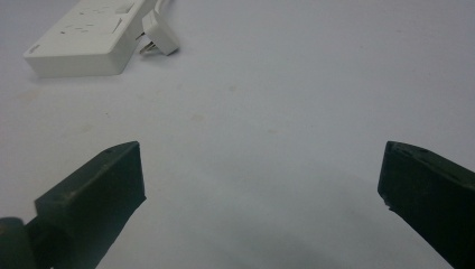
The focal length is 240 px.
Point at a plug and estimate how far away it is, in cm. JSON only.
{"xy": [157, 30], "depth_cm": 22.9}
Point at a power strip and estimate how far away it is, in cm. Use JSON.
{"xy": [86, 47], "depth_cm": 22.8}
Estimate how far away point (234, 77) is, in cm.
22.0
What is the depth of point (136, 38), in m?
0.25
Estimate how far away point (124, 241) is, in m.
0.13
